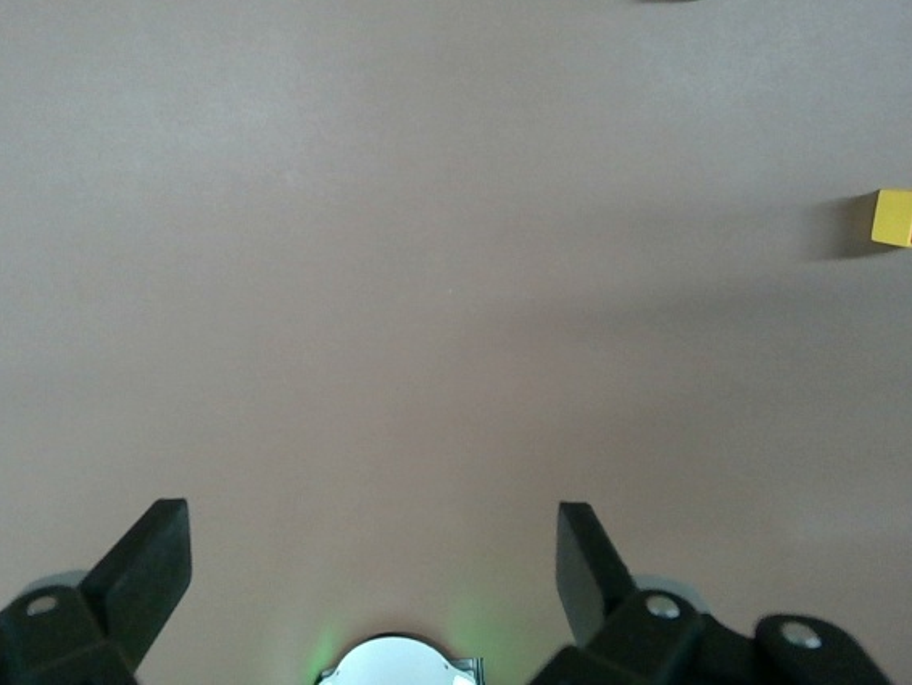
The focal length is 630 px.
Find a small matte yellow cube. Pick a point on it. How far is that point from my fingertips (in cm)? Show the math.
Where the fingertips would meet: at (375, 541), depth ≈ 16.4 cm
Small matte yellow cube: at (898, 205), depth ≈ 57.5 cm
Forward = object depth − fingertip depth = 57.5 − 16.4 = 41.1 cm
Right of the fingertips ≈ 46.0 cm
Down from the fingertips ≈ -15.5 cm
Total distance = √(forward² + right² + down²) = √(41.1² + 46.0² + (-15.5)²) = 63.6 cm
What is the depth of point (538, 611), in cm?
71.3
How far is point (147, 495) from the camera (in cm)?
69.6
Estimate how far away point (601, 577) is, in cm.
11.8
